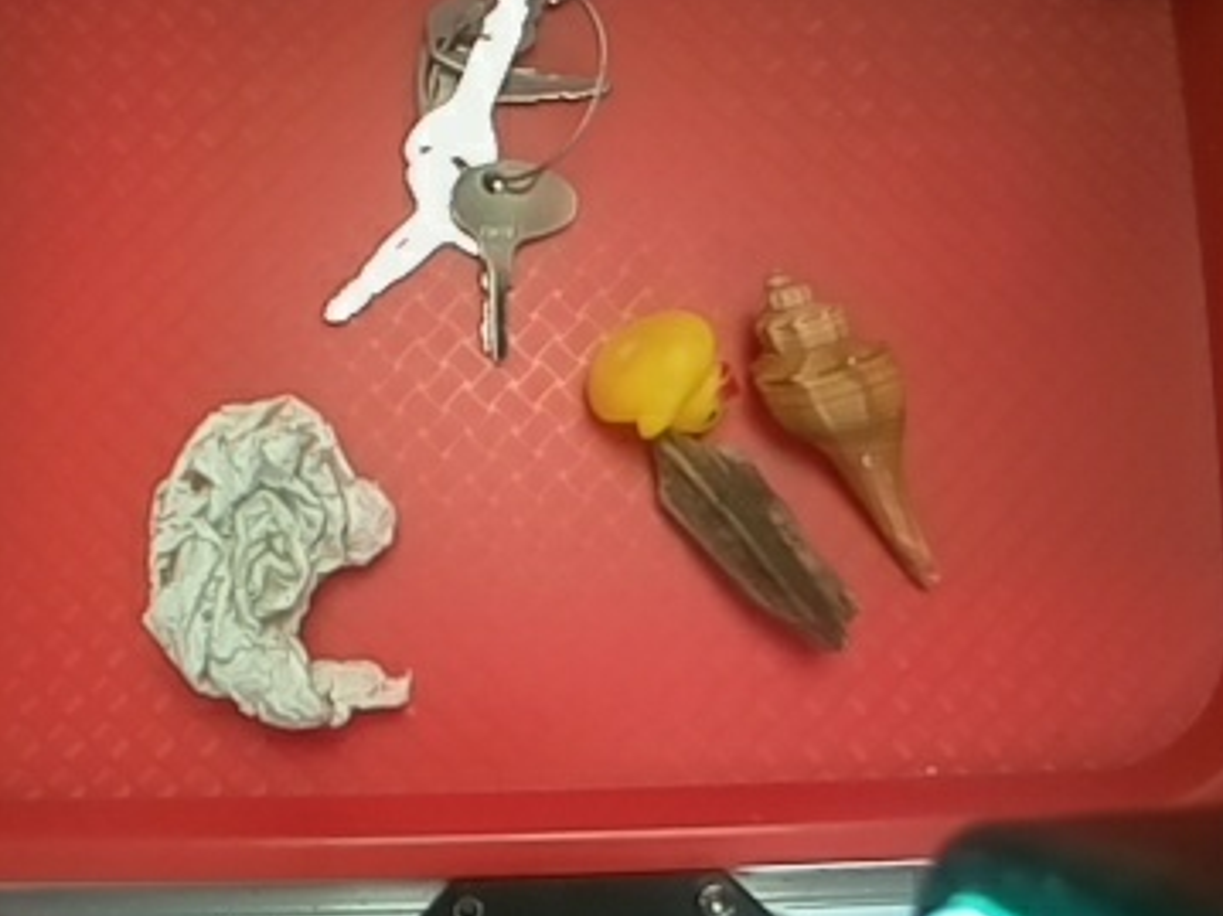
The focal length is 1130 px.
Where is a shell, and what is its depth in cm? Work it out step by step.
Pixel: (839, 406)
Opposite edges: (821, 458), (903, 387)
Size in the image = sqrt((903 - 821)**2 + (458 - 387)**2) = 108 px
Real size ~ 2.8 cm
Depth = focal length * real size / size in the image = 1130 * 2.8 / 108 = 29.3 cm
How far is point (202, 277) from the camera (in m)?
0.300
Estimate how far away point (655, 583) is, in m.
0.296
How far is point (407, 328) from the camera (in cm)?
30.0
